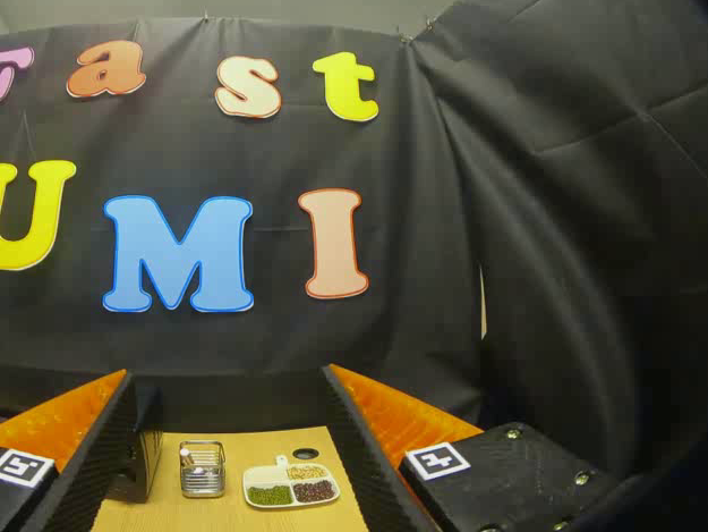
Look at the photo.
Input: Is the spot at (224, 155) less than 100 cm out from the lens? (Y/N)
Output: Y
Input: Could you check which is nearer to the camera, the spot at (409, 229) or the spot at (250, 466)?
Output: The spot at (250, 466)
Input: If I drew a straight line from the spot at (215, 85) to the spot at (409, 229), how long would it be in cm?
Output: 68.4 cm
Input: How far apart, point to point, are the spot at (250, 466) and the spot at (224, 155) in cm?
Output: 79.8 cm
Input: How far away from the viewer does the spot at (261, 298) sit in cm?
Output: 80.9 cm
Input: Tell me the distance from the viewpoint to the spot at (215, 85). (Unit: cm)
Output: 82.6 cm
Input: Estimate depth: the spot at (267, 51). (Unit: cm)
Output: 91.3 cm
